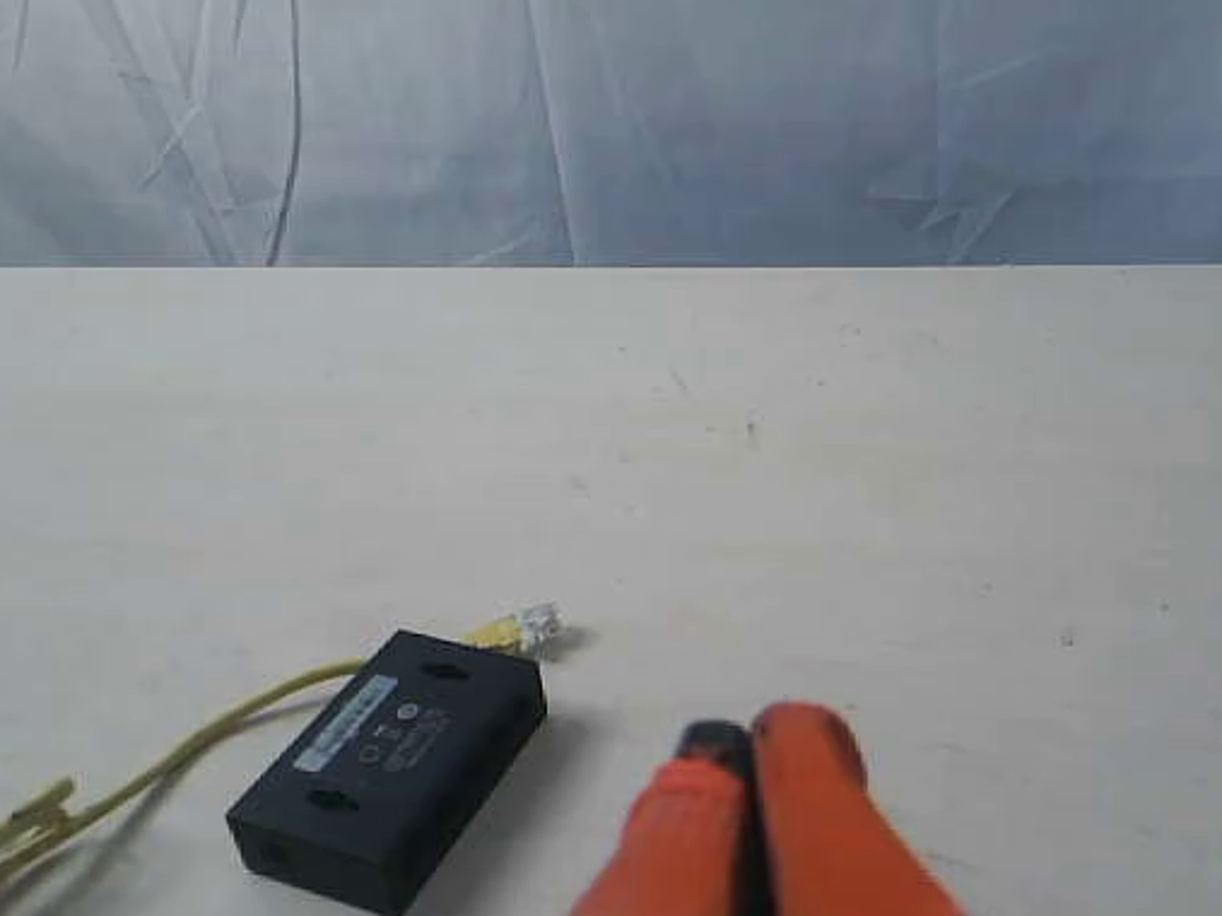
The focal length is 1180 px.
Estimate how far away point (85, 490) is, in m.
0.529
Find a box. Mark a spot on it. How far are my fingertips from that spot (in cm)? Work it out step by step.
Where the fingertips would meet: pixel (758, 824), depth ≈ 12.0 cm
Box: pixel (386, 767), depth ≈ 34.4 cm
Forward = object depth − fingertip depth = 34.4 − 12.0 = 22.4 cm
Right of the fingertips ≈ -10.4 cm
Down from the fingertips ≈ 4.6 cm
Total distance = √(forward² + right² + down²) = √(22.4² + (-10.4)² + 4.6²) = 25.1 cm
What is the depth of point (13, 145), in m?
0.877
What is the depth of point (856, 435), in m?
0.527
